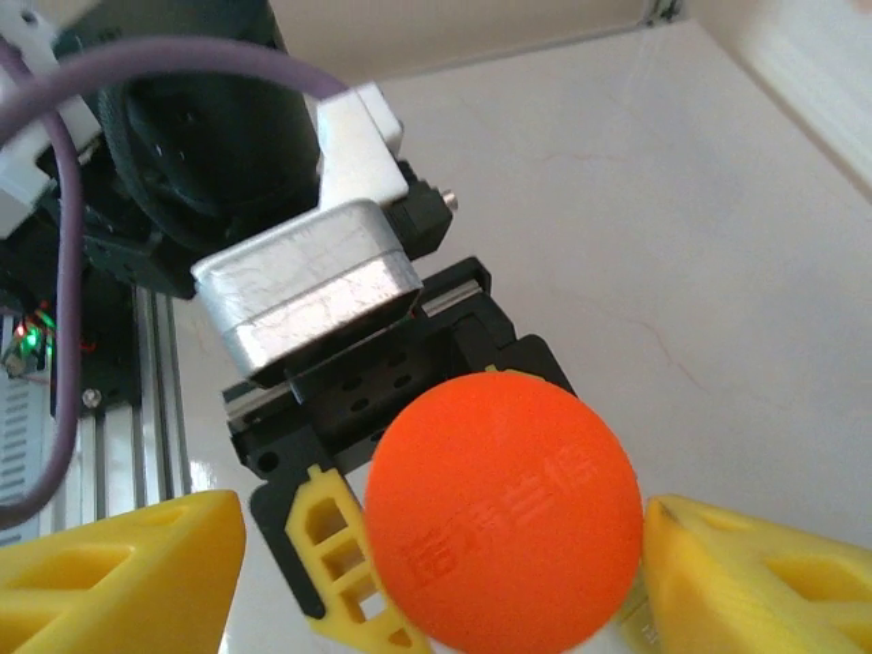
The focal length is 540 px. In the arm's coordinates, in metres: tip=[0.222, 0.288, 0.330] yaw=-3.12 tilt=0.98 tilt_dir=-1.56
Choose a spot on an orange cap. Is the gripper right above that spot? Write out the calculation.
Orange cap: pixel (504, 503)
Going straight down, the gripper lands at: (440, 518)
Gap right in the picture ≈ 0.010 m
Gap up in the picture ≈ 0.002 m
Picture right, in the arm's axes = (cos(yaw), sin(yaw)) = (cos(-3.12), sin(-3.12)) = (-1.000, -0.022)
Picture up, in the arm's axes = (-sin(yaw), cos(yaw)) = (0.022, -1.000)
Move = gap right × picture right + gap up × picture up = 0.010 × (-1.000, -0.022) + 0.002 × (0.022, -1.000) = (-0.010, -0.002) m
Target = tip + move = (0.222, 0.288) + (-0.010, -0.002) = (0.212, 0.286) m
Length of the move = √((-0.010)² + (-0.002)²) = 0.010 m
Lined up (within 0.02 m)? 0.010 < 0.02, so yes
